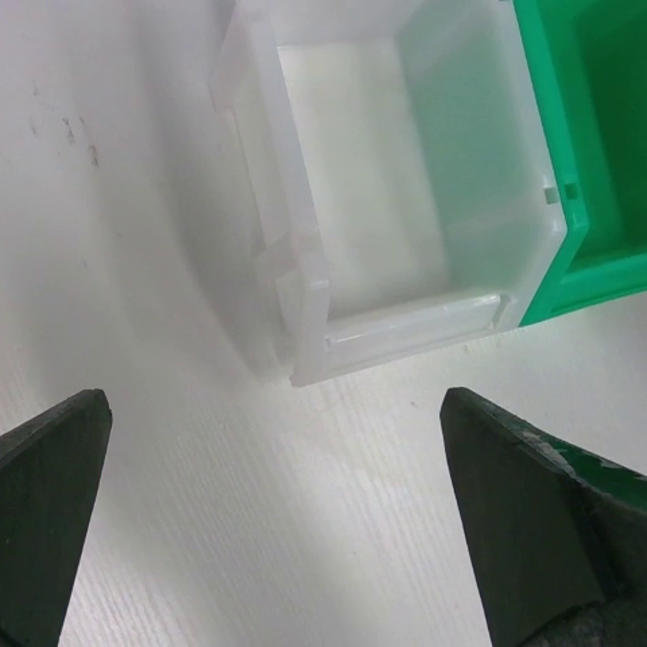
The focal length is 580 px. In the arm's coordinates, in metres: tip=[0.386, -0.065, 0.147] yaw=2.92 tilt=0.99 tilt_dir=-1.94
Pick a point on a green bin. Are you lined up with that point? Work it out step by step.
Green bin: pixel (631, 59)
Spot straight below the gripper: (213, 389)
Offset right in the image ~ 0.225 m
Offset up in the image ~ 0.179 m
Image right, in the arm's axes = (cos(yaw), sin(yaw)) = (cos(2.92), sin(2.92)) = (-0.976, 0.220)
Image up, in the arm's axes = (-sin(yaw), cos(yaw)) = (-0.220, -0.976)
Move = offset right * image right + offset up * image up = 0.225 * (-0.976, 0.220) + 0.179 * (-0.220, -0.976) = (-0.259, -0.125) m
Target = tip + move = (0.386, -0.065) + (-0.259, -0.125) = (0.127, -0.190) m
Length of the move = sqrt((-0.259)**2 + (-0.125)**2) = 0.288 m
Lined up (within 0.02 m)? 0.288 >= 0.02, so no
